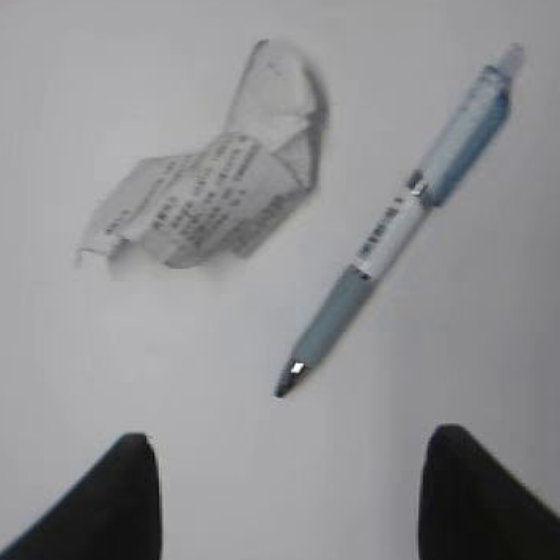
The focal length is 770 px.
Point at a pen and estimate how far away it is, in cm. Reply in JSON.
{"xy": [475, 121], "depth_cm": 25.6}
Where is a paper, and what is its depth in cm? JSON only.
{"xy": [192, 206], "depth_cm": 23.5}
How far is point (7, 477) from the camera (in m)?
0.289
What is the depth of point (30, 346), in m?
0.283
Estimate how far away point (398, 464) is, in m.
0.280
